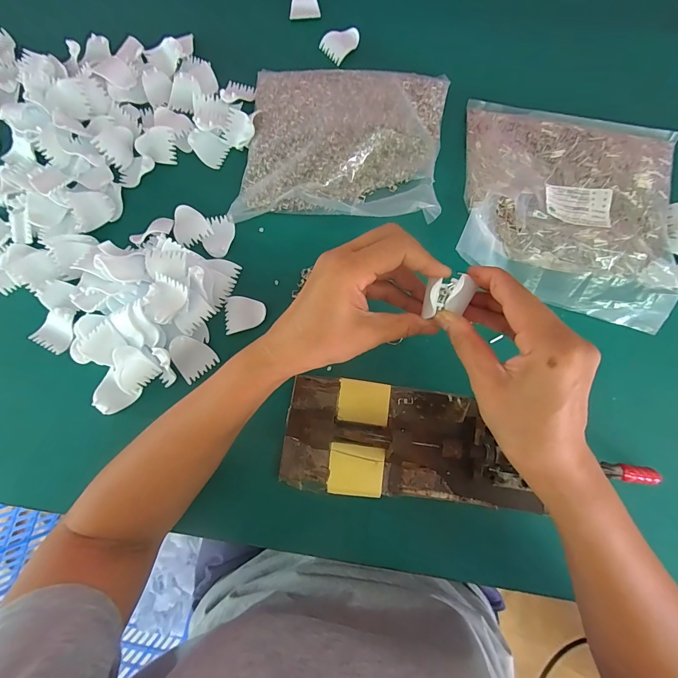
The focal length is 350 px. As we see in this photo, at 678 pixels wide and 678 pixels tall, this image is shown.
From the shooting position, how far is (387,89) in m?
0.409

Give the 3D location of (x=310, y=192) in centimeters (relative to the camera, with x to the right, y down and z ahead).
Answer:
(-3.3, -16.6, 40.2)

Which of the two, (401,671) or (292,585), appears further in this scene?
(292,585)

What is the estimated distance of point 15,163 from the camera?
1.381ft

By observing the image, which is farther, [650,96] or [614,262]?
[650,96]

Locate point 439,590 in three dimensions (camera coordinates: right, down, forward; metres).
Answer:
(0.108, 0.270, 0.382)

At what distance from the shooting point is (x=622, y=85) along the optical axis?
18.95 inches

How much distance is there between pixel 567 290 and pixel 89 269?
504mm

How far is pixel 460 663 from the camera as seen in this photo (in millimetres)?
238

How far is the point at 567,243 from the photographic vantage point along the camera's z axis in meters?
0.383

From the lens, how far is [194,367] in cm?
37.0

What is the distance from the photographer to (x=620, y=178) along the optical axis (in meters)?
0.390

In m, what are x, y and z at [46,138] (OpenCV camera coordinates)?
(-0.324, -0.223, 0.393)

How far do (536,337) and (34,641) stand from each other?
33.7 centimetres

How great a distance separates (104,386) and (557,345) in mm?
390

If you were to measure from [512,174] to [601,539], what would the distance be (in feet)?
1.206

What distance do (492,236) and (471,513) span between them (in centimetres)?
29.1

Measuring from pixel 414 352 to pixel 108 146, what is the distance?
0.419 metres

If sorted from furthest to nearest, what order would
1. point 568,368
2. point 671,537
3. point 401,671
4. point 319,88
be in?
point 319,88 > point 671,537 > point 401,671 > point 568,368

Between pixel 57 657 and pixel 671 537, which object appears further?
pixel 671 537

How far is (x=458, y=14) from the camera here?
49.3cm

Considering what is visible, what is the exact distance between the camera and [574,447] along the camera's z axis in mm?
218

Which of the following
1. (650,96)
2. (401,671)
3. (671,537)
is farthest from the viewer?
(650,96)
